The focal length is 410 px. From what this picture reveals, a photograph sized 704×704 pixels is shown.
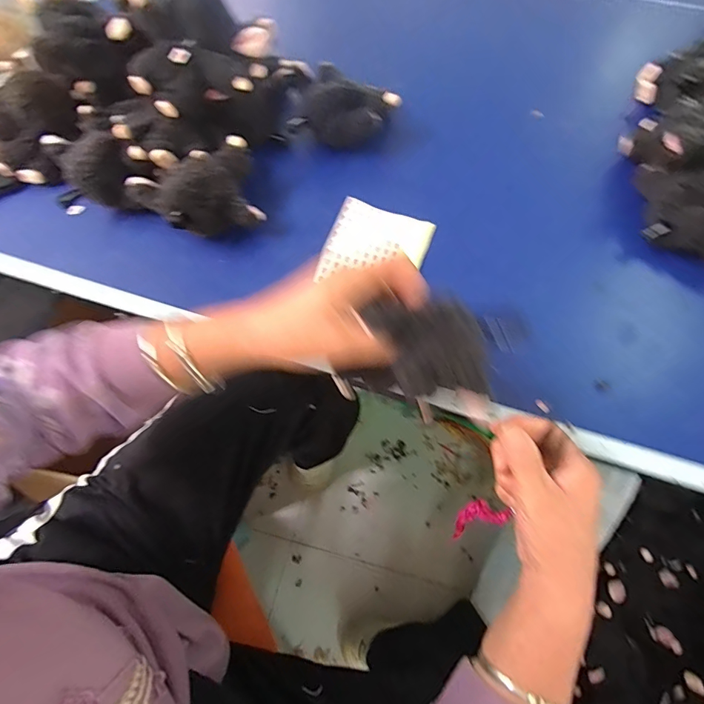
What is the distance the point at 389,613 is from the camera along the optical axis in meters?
0.77

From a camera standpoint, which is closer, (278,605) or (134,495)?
(134,495)

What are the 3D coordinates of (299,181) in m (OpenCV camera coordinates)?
(-0.062, -0.202, 0.491)

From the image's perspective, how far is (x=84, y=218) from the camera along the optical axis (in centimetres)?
48.4

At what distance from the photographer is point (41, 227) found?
47.6cm

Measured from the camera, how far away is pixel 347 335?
29.4 cm

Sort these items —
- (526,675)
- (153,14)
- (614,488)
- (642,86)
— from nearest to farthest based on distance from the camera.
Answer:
1. (526,675)
2. (153,14)
3. (642,86)
4. (614,488)

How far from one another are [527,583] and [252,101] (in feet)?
1.82

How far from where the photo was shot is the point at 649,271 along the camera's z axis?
45.4cm

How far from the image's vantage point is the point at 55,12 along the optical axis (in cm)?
43.1

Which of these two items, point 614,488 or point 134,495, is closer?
point 134,495

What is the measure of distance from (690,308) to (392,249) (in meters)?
0.37

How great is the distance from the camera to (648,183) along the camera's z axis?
1.509 feet

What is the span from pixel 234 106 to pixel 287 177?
0.10 meters

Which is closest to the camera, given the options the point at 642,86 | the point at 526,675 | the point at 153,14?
the point at 526,675

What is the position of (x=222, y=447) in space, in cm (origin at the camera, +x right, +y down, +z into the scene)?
(-14.1, 10.4, 45.1)

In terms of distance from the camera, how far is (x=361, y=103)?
47.5cm

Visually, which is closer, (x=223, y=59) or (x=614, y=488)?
(x=223, y=59)

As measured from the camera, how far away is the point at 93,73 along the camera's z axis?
459 millimetres

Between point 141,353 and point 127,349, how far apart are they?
0.042 feet

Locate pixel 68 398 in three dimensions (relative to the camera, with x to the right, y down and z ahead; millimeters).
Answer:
(-214, 35, 312)

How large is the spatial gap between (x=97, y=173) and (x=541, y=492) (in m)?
0.51

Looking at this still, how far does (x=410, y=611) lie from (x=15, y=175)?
90.1cm
